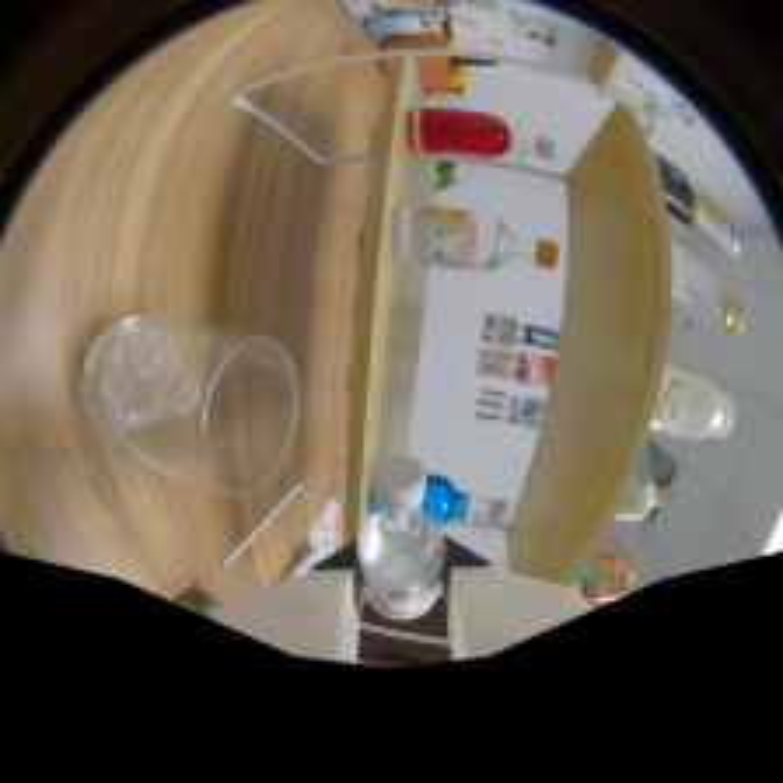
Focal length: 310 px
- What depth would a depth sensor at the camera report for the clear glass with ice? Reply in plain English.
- I'd estimate 7.7cm.
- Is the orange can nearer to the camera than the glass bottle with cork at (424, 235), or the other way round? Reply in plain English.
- The glass bottle with cork is closer.
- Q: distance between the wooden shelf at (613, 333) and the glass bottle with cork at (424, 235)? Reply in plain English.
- Around 15.2cm, point to point.
